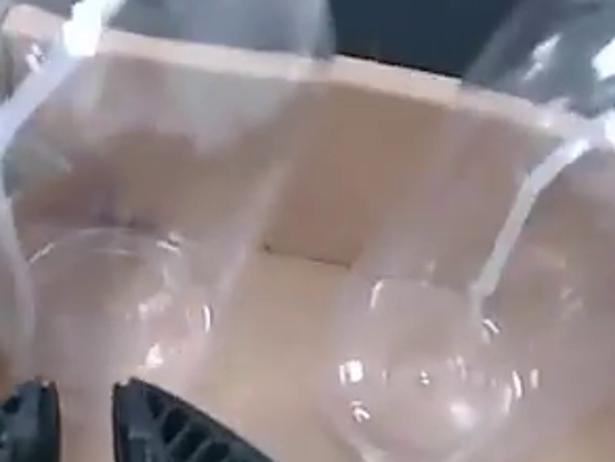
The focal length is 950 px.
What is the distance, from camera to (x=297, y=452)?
171 mm

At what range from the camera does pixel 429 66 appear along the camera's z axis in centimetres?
21.8

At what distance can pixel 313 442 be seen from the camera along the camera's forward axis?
0.565 ft

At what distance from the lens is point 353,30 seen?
0.717 ft

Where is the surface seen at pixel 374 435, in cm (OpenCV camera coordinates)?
(1.2, 3.7, 17.2)

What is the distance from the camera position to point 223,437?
0.380 ft

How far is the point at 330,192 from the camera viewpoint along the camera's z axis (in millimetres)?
169

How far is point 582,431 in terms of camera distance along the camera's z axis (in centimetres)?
18.3

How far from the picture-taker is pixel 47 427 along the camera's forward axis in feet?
0.370

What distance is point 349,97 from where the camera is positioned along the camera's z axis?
0.147 meters
